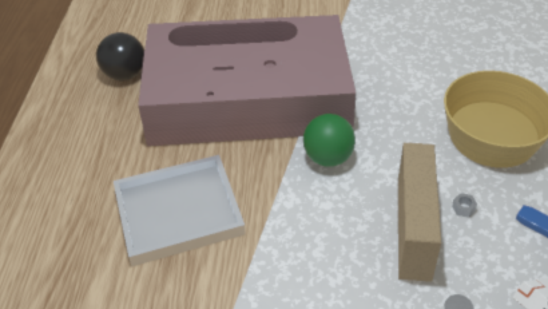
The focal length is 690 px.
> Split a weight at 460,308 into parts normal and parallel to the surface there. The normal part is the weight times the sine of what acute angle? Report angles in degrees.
90°
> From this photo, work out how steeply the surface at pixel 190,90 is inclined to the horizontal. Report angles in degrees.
0°
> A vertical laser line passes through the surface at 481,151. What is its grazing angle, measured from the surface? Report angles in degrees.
16°
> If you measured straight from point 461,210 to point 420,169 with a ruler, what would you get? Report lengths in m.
0.054 meters
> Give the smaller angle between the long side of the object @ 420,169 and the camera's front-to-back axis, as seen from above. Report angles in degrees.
8°
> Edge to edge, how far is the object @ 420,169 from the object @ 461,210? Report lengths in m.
0.018 meters
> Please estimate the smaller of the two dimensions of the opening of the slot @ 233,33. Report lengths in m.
0.031 meters
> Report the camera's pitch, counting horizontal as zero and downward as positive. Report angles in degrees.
46°
